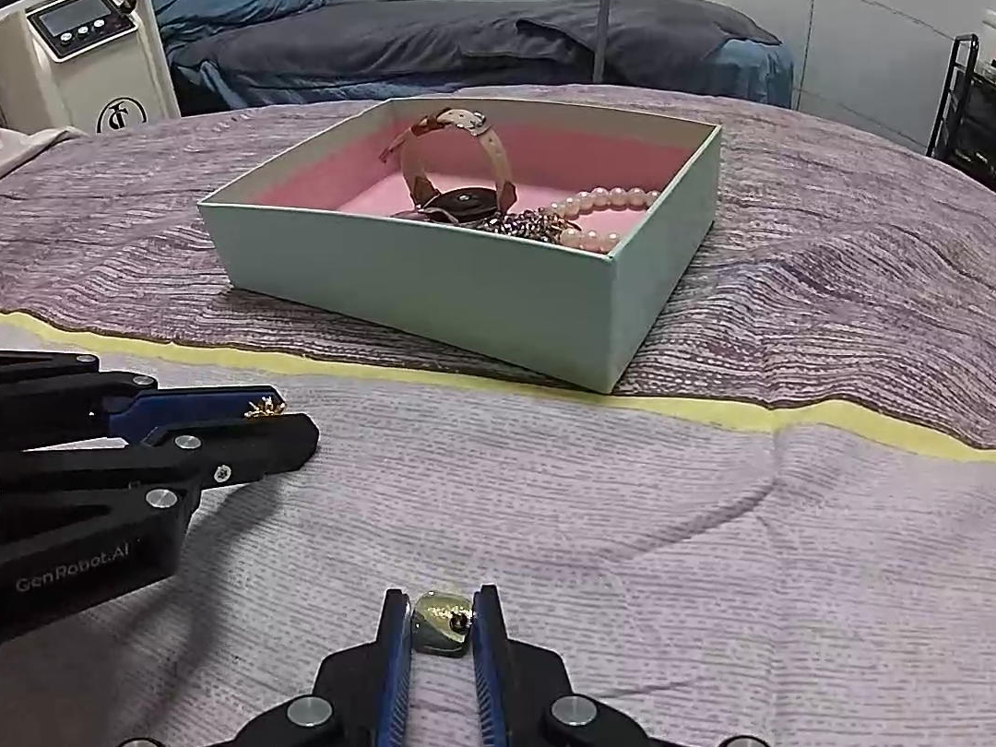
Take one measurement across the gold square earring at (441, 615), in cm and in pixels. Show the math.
Real span: about 1.4 cm
Endpoints: (438, 655), (444, 593)
Span in pixels = sqrt((444 - 438)^2 + (655 - 593)^2) = 62 px
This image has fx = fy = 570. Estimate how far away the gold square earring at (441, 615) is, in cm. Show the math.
Depth = focal length * real span / span in pixels = 570 * 1.4 / 62 = 12.9 cm
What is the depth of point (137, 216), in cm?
35.3
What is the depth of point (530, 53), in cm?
68.4
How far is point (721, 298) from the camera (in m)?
0.184
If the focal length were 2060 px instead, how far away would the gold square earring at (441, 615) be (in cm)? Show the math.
Depth = focal length * real span / span in pixels = 2060 * 1.4 / 62 = 46.5 cm
